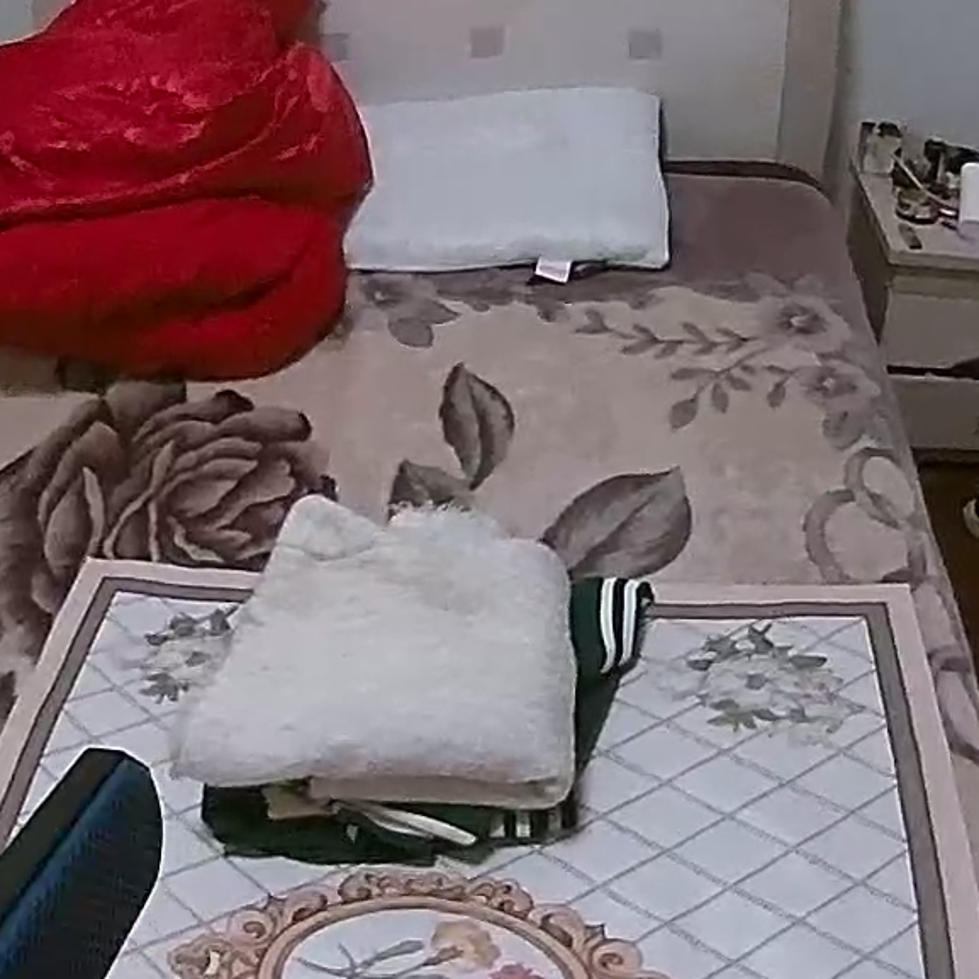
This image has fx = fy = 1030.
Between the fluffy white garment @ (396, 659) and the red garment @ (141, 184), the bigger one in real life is the red garment.
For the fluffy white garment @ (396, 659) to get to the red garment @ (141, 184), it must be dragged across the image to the left.
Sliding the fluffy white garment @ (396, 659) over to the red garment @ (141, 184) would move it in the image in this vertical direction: up.
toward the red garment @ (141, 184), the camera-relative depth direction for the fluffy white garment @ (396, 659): farther
